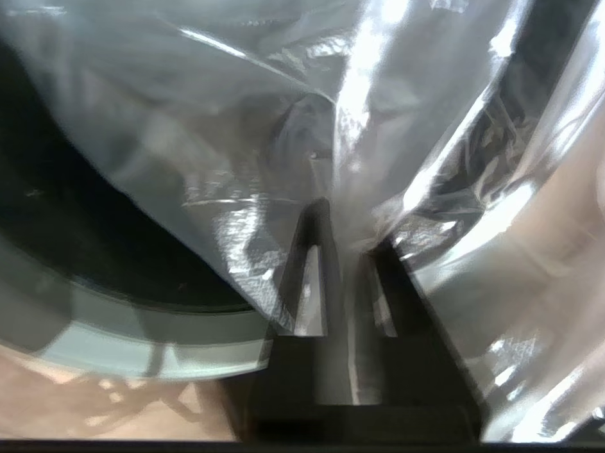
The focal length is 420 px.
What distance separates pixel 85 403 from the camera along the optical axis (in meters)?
0.609

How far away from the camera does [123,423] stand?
691 millimetres

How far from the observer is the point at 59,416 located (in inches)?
23.57

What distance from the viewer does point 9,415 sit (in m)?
0.543

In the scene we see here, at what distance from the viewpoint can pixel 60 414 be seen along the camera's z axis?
594 mm

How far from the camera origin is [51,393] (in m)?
0.558

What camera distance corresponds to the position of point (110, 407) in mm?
646
